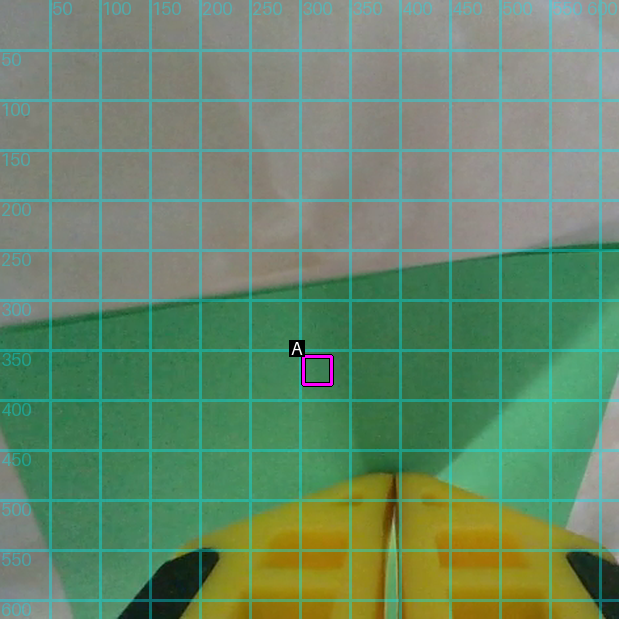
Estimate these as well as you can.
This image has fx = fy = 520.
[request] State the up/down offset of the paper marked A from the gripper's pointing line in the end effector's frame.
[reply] 0.032m up
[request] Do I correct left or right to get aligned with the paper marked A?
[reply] Left
